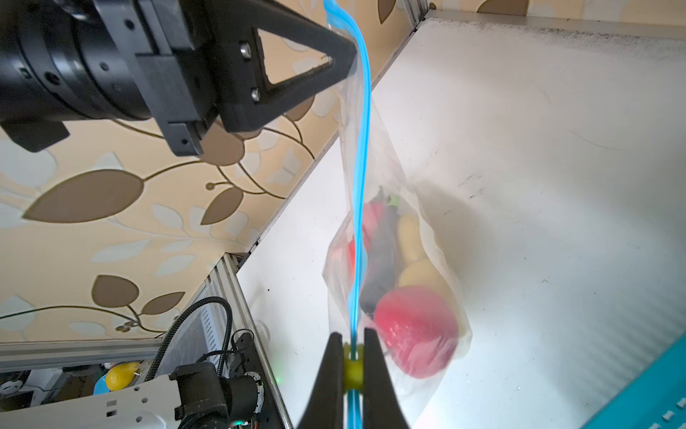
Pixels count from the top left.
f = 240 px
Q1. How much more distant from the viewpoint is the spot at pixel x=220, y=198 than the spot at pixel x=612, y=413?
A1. ~15 in

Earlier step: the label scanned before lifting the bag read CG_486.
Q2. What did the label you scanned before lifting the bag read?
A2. The label read CG_486.

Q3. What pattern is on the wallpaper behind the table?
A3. Leaves on curving stems

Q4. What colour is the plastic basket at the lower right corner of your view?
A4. The basket is bright blue.

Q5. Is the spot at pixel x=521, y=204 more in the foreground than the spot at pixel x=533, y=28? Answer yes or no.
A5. yes

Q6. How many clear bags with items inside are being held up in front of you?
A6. One

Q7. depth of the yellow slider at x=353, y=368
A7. ~3 in

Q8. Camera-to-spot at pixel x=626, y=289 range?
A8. ~10 in

